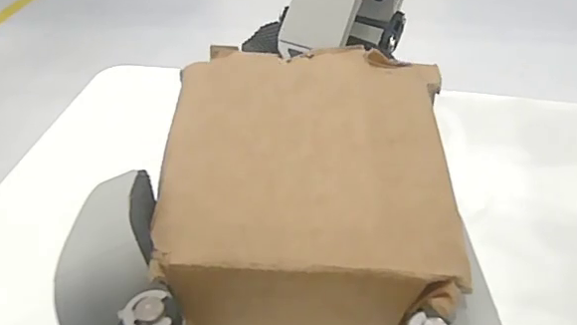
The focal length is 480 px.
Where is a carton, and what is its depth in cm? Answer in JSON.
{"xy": [305, 180], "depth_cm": 10.6}
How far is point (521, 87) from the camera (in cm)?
167.9
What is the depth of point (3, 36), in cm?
206.7
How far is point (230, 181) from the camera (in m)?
0.105
